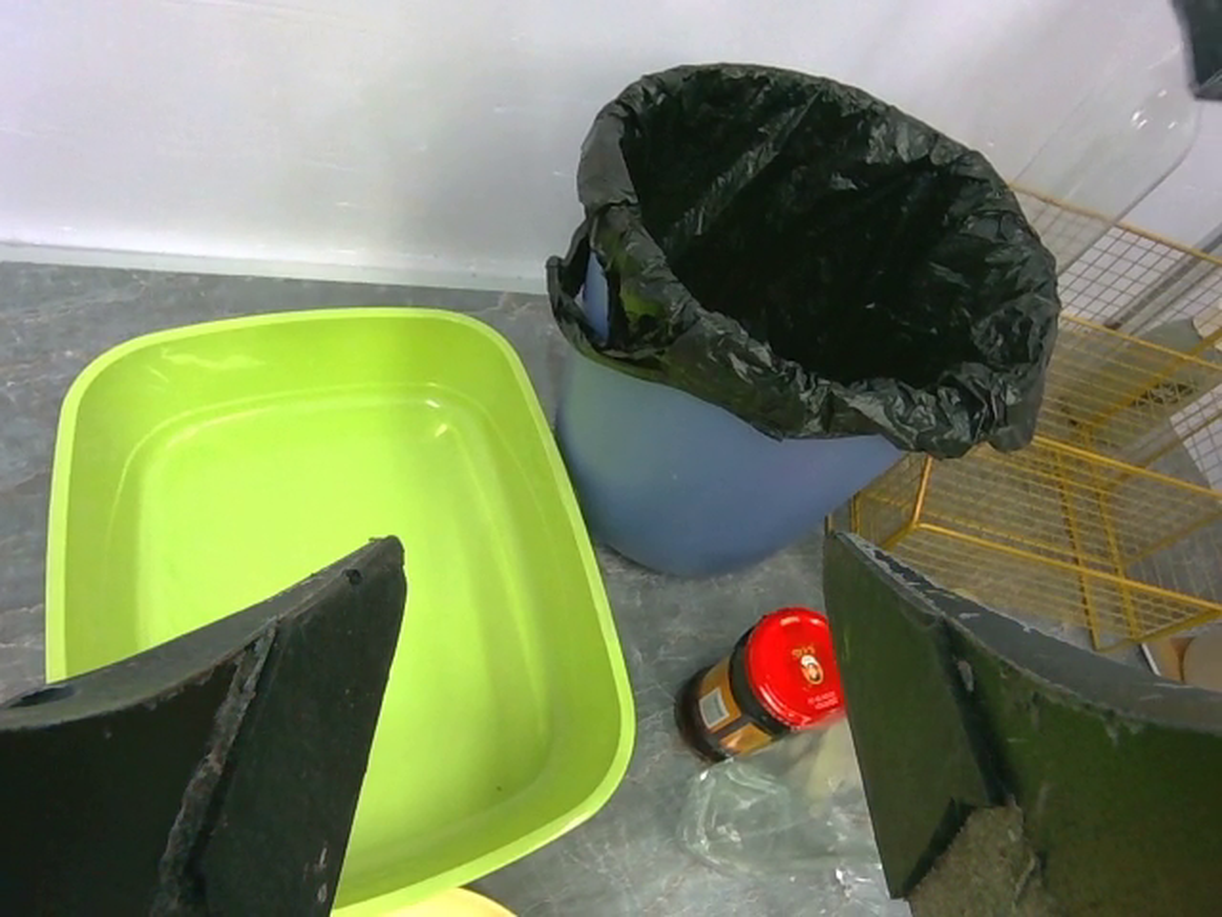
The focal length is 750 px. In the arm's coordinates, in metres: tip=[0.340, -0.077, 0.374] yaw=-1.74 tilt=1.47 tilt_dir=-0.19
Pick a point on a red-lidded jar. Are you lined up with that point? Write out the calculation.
Red-lidded jar: at (764, 692)
Spot straight below the gripper: (474, 823)
Offset right in the image ≈ 0.135 m
Offset up in the image ≈ 0.051 m
Image right, in the arm's axes = (cos(yaw), sin(yaw)) = (cos(-1.74), sin(-1.74)) = (-0.168, -0.986)
Image up, in the arm's axes = (-sin(yaw), cos(yaw)) = (0.986, -0.168)
Move = offset right × image right + offset up × image up = 0.135 × (-0.168, -0.986) + 0.051 × (0.986, -0.168) = (0.028, -0.142) m
New position = tip + move = (0.340, -0.077) + (0.028, -0.142) = (0.368, -0.219) m
Length of the move = √(0.028² + (-0.142)²) = 0.145 m
Lined up (within 0.02 m)? 0.145 ≥ 0.02, so no
